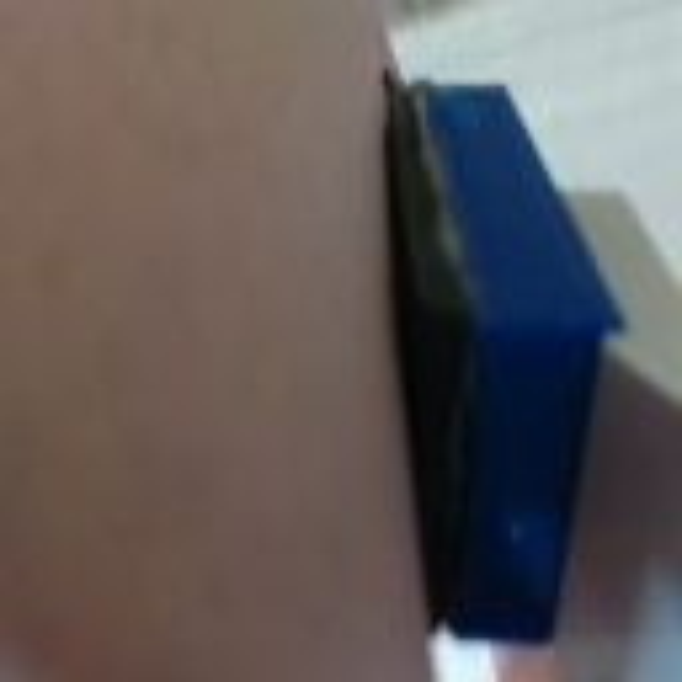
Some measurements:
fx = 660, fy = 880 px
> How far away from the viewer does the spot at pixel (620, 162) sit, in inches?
5.7 in.
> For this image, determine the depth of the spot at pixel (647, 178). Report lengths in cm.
14.8 cm.
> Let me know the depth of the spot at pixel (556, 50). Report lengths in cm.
13.3 cm.
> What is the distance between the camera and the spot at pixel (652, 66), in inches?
5.3 in.
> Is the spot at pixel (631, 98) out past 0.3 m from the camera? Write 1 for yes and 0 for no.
0
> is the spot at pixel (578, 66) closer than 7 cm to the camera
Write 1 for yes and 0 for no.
0
